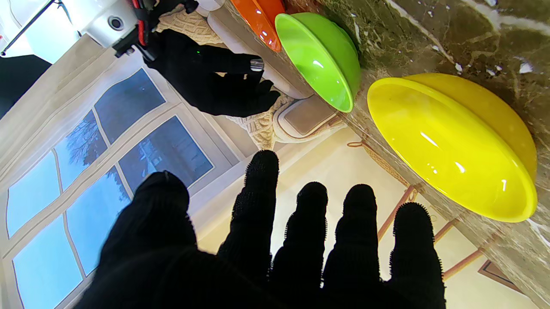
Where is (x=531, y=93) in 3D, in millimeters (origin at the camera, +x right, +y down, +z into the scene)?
(160, -41, 145)

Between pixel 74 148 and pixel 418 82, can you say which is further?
pixel 74 148

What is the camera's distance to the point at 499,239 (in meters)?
0.341

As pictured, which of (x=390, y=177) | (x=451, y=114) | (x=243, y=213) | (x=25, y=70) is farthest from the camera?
(x=25, y=70)

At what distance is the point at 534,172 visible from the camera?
14.4 centimetres

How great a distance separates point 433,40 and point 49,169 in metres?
1.036

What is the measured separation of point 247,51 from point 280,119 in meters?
0.276

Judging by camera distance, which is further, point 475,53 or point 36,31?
point 36,31

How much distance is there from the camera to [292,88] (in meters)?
0.651

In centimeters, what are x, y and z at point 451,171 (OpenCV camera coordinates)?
(16.7, 1.3, 22.4)

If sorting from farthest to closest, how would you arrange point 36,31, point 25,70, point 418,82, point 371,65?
1. point 25,70
2. point 36,31
3. point 371,65
4. point 418,82

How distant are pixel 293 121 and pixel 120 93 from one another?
1.943 ft

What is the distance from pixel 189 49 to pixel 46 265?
2.561ft

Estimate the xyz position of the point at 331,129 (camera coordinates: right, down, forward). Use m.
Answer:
(0.134, -0.073, 0.593)

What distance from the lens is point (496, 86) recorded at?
163 mm

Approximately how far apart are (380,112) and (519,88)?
0.101 m

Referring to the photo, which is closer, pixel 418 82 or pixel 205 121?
pixel 418 82

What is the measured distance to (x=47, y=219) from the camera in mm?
683

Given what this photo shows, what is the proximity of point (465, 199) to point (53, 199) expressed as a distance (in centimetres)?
98.6

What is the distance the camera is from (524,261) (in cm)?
32.1

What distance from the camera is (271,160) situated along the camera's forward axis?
0.118m

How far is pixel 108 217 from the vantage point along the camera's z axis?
0.629 m

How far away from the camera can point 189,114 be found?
2.187ft
